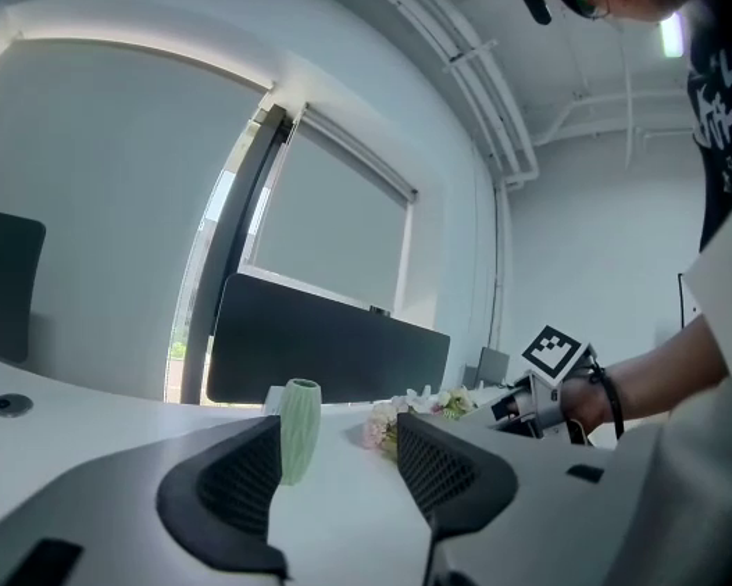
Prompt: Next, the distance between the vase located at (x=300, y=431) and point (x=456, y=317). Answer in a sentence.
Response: The vector from the vase located at (x=300, y=431) to point (x=456, y=317) has a length of 1035 millimetres.

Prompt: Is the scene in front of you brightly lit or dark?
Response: Fairly bright, with soft indoor light

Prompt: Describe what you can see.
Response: Between two black gripper fingers, a vase and some artificial-looking flowers are on a white table, with a dark panel and shaded windows behind and a person's arm with a marker-covered device on the right.

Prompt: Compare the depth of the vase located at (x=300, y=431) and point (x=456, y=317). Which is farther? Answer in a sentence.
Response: Of the vase located at (x=300, y=431) and point (x=456, y=317), the one farther from the camera is point (x=456, y=317).

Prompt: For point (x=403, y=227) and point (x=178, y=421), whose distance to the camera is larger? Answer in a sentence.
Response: Between point (x=403, y=227) and point (x=178, y=421), the object deeper in the scene is point (x=403, y=227).

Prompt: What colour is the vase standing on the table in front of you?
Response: Light green

